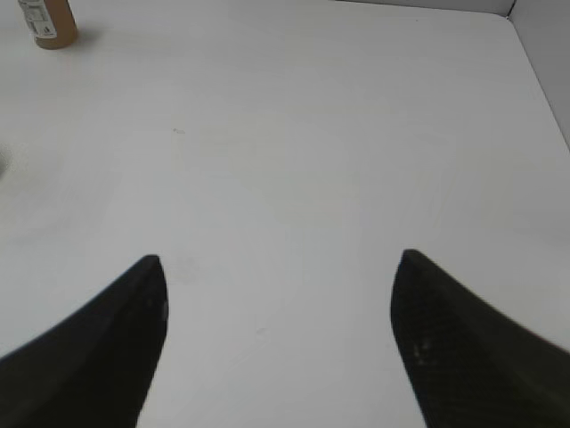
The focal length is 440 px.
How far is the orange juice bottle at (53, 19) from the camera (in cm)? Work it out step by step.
True span ~ 5.0 cm
Edges: (28, 28), (71, 13)
Span in pixels = sqrt((71 - 28)**2 + (28 - 13)**2) = 46 px
Distance from the camera = focal length * true span / span in pixels = 440 * 5.0 / 46 = 47.8 cm
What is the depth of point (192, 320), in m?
0.33
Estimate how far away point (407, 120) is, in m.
0.47
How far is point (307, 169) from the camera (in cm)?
42.3
